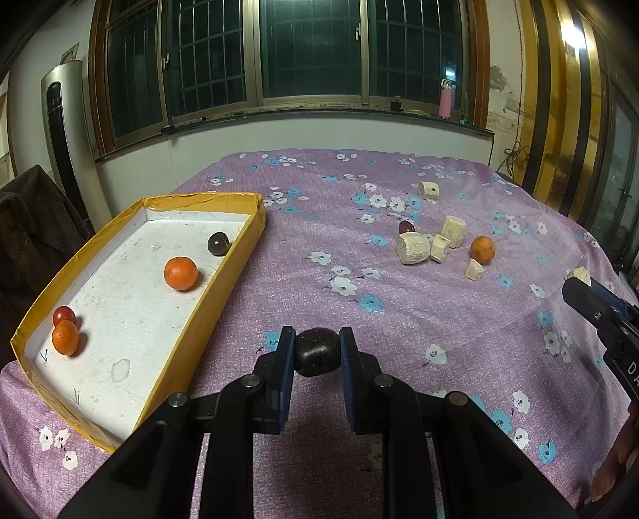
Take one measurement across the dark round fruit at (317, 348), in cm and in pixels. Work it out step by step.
True size ≈ 2.2 cm
Opposite edges: (317, 327), (317, 375)
Size in the image = 375 - 327 = 48 px
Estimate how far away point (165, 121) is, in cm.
113.9
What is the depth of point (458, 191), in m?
0.40
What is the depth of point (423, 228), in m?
0.29
